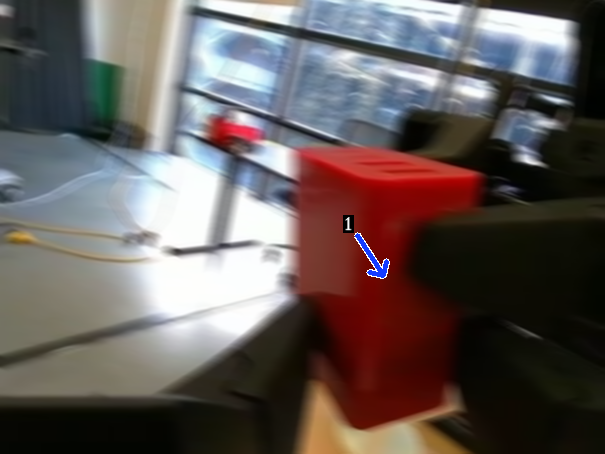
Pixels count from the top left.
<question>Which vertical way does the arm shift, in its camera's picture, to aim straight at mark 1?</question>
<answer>up</answer>
